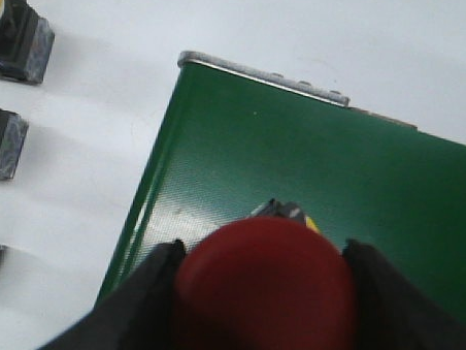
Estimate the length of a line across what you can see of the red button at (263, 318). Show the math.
Real size ~ 3.6 cm
Edges: (172, 318), (356, 318)
Size in the image = 356 - 172 = 184 px
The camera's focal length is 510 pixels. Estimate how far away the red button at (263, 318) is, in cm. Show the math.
Distance = focal length * real size / size in the image = 510 * 3.6 / 184 = 10.0 cm
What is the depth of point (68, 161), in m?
0.287
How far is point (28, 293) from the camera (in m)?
0.273
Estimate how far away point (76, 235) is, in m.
0.279
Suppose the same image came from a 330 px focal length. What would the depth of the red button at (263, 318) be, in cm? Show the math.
Distance = focal length * real size / size in the image = 330 * 3.6 / 184 = 6.5 cm
